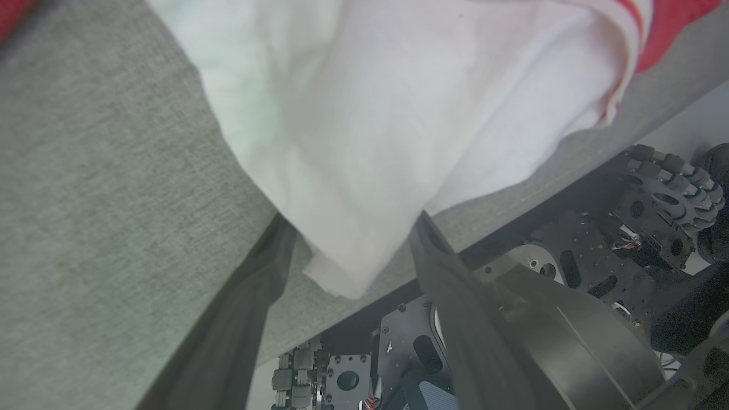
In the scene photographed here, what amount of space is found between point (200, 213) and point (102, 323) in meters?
0.053

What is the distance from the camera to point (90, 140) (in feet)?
0.259

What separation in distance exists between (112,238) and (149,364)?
2.08 inches

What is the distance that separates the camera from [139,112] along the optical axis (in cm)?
8.2

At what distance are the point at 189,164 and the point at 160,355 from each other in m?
0.074

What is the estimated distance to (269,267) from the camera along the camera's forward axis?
0.076 metres

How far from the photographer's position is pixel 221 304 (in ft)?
0.211

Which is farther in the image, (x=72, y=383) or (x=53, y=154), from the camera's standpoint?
(x=72, y=383)

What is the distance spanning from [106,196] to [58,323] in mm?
52

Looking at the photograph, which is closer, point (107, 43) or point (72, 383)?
point (107, 43)

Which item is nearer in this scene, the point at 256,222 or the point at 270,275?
the point at 270,275

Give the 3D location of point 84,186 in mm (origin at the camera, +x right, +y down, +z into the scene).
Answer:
(-84, -3, 81)

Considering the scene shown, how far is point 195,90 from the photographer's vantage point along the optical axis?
85 mm

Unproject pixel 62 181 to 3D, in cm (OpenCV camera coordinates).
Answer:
(-9.0, -0.4, 7.9)

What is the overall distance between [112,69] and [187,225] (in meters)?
0.051

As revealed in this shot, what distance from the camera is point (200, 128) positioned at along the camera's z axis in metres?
0.089

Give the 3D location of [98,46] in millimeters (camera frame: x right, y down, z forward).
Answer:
(-74, -42, 74)

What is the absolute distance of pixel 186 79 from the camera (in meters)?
0.084

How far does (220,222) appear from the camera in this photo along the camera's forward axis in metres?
0.098

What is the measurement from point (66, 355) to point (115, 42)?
110 mm

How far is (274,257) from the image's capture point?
0.259ft
